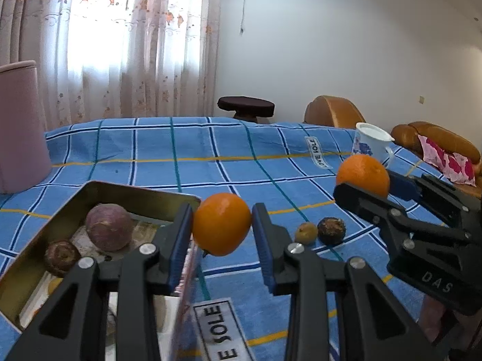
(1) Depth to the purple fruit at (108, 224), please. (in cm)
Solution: 17 centimeters
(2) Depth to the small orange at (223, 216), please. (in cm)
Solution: 11 centimeters
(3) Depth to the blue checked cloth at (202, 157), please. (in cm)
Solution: 40 centimeters
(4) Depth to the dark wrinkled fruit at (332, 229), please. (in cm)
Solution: 22 centimeters
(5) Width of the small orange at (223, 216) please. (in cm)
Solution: 3 centimeters
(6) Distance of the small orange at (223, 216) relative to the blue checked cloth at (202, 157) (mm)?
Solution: 291 millimeters
